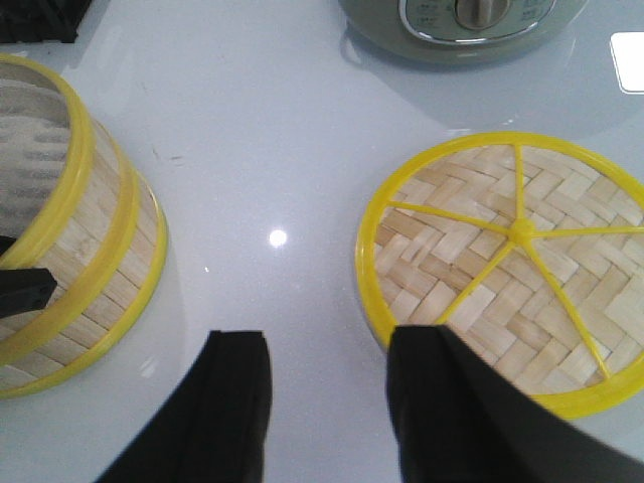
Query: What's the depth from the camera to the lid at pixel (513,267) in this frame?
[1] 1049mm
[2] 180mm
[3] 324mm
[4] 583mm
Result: 3
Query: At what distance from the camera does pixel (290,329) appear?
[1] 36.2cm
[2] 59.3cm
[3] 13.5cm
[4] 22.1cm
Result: 1
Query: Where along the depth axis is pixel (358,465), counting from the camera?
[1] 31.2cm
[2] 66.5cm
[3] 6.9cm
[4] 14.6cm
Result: 1
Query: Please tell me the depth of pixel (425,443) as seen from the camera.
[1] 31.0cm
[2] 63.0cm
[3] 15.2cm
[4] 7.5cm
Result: 4
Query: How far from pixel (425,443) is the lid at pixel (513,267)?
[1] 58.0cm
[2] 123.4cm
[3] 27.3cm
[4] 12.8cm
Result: 3
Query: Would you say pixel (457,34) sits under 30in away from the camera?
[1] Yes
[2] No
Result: 1
